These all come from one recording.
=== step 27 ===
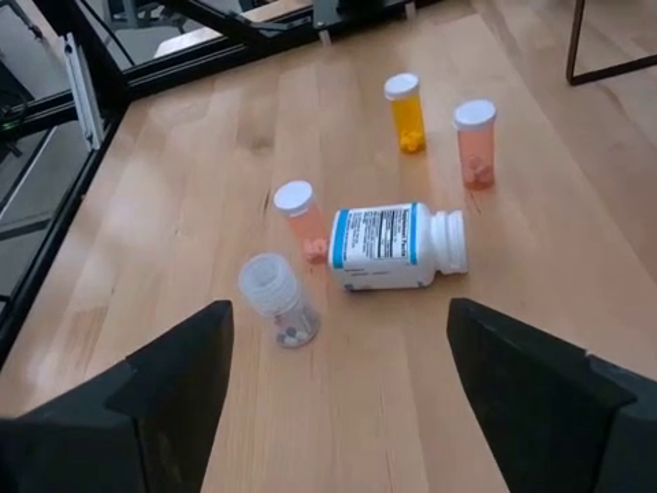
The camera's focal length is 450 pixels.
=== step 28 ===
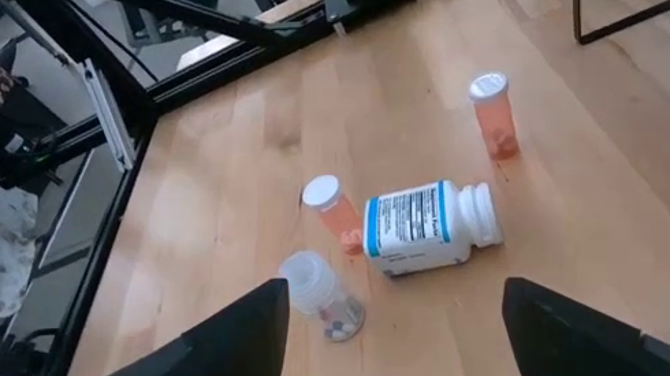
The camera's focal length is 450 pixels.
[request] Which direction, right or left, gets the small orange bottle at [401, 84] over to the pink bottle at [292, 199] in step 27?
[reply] left
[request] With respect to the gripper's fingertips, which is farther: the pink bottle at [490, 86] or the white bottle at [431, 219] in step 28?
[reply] the pink bottle
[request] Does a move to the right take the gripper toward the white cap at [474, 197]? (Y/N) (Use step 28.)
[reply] Y
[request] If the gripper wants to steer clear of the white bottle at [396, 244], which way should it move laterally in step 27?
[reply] left
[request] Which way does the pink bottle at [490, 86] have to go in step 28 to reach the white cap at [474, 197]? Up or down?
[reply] down
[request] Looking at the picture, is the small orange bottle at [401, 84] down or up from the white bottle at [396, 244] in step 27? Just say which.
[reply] up
